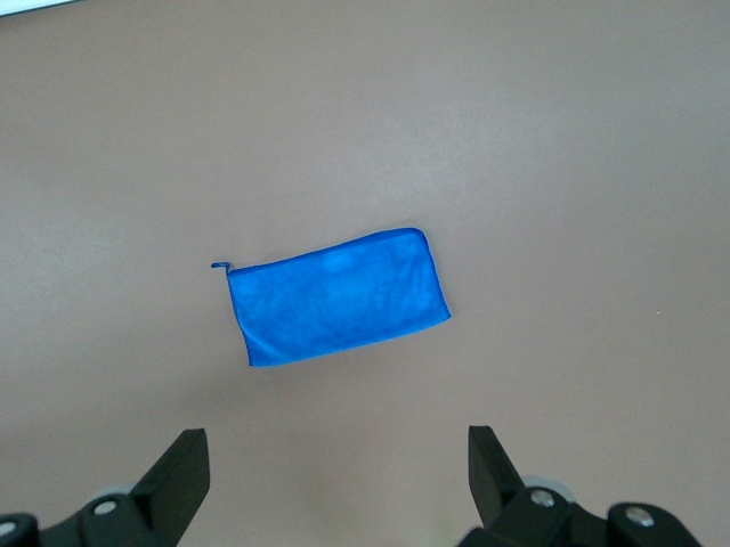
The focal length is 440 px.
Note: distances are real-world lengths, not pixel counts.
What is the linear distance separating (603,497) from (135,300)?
2.540ft

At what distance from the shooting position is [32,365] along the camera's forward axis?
0.657 meters

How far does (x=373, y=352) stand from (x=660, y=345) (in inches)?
16.79

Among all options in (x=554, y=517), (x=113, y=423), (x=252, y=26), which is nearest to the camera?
(x=554, y=517)

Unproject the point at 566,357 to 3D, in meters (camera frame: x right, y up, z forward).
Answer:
(0.295, -0.122, 0.652)

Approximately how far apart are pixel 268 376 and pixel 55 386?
32.4 centimetres

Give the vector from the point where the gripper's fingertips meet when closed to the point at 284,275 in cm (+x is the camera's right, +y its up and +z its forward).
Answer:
(-11.0, 6.0, 47.6)

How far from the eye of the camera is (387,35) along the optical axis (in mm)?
600

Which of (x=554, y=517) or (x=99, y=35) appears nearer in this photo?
(x=554, y=517)

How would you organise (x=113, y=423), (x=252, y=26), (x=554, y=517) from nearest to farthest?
(x=554, y=517), (x=252, y=26), (x=113, y=423)

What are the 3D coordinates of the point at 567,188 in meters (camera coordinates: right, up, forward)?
(0.283, 0.123, 0.623)

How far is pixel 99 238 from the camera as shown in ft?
2.087

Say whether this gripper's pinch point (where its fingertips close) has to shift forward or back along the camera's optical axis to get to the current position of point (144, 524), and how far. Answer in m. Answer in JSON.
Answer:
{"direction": "back", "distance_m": 0.063}

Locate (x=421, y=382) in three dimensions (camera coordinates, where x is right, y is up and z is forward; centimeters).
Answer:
(8.0, -16.0, 66.0)

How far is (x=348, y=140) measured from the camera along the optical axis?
2.030ft

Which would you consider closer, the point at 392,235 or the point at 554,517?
the point at 554,517

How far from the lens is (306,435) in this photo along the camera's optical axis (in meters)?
0.673

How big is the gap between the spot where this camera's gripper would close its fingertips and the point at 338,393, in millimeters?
516

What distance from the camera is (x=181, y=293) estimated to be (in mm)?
646

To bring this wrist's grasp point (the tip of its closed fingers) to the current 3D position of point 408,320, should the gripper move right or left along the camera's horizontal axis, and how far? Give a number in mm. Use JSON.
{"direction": "right", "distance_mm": 71}

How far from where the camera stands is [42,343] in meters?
0.654

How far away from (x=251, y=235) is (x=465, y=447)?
1.483ft

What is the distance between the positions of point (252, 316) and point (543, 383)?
44.3cm

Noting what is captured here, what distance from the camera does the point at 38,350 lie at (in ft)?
2.147

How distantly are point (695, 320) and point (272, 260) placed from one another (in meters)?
0.627

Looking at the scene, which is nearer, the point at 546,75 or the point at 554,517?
the point at 554,517

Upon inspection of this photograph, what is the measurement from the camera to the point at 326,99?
24.08 inches
